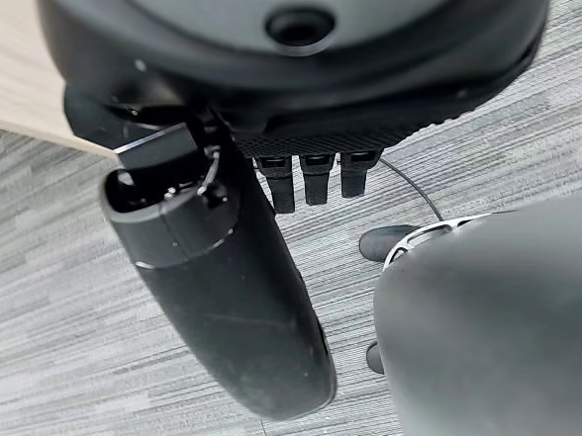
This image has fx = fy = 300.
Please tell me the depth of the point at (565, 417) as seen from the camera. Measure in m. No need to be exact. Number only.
0.06
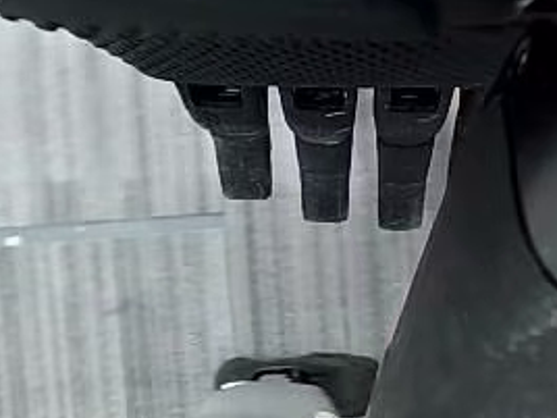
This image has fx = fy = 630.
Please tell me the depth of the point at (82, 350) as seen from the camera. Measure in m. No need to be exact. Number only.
0.59
